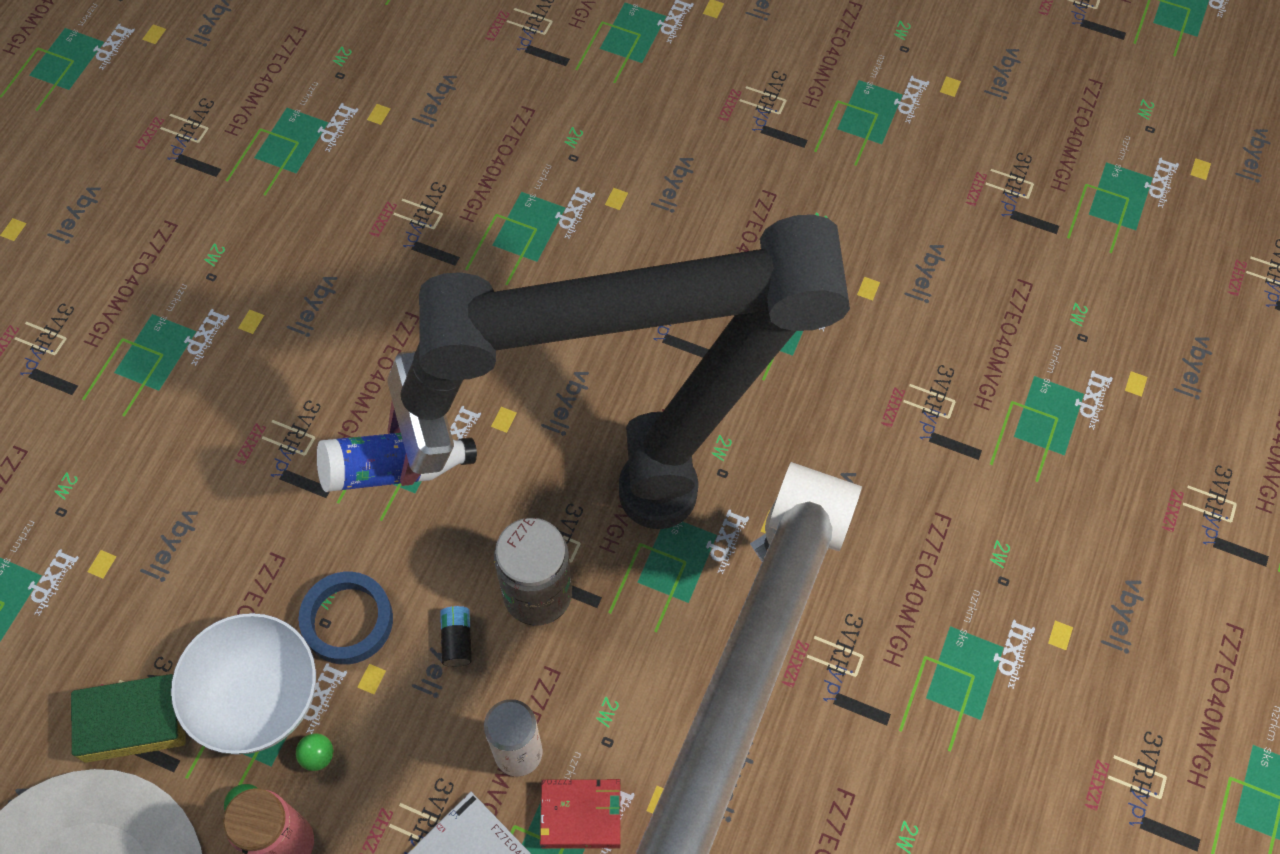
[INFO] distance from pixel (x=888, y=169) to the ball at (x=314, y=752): 1.04 m.
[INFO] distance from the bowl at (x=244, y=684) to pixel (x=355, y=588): 0.16 m.
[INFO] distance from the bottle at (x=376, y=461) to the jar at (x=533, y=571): 0.20 m.
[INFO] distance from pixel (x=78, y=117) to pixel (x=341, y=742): 0.95 m.
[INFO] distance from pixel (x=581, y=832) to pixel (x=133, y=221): 0.98 m.
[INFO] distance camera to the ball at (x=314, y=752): 1.53 m.
